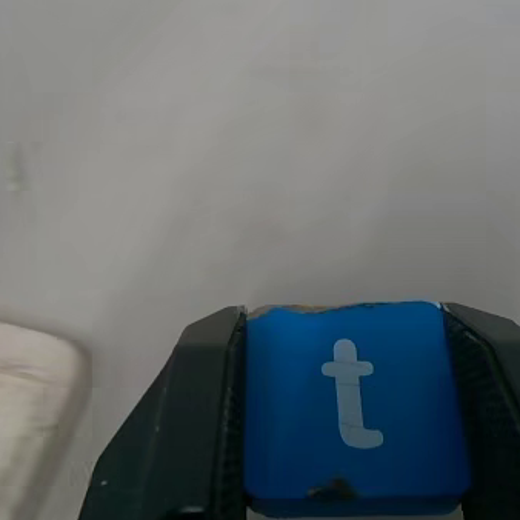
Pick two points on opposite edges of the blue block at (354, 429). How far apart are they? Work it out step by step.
Physical size ~ 3.0 cm
Endpoints: (349, 306), (358, 514)
Size in the image = sqrt((358 - 349)**2 + (514 - 306)**2) = 208 px
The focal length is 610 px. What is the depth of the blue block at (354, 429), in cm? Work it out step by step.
Depth = focal length * physical size / size in the image = 610 * 3.0 / 208 = 8.8 cm
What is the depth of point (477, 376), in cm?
8.0
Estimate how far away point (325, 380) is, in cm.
8.9
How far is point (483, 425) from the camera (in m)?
0.076
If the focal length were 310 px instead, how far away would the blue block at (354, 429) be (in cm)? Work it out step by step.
Depth = focal length * physical size / size in the image = 310 * 3.0 / 208 = 4.5 cm
